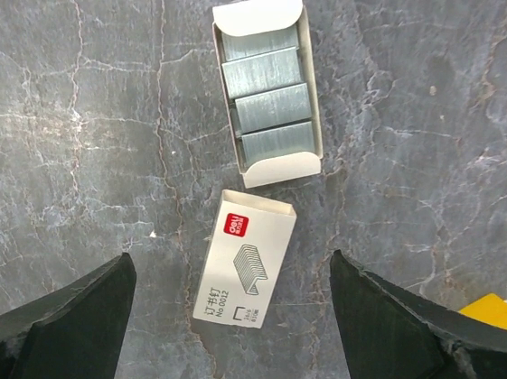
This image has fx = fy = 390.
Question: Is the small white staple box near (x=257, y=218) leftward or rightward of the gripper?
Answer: Right.

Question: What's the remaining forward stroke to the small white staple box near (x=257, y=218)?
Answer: About 1.3 cm.

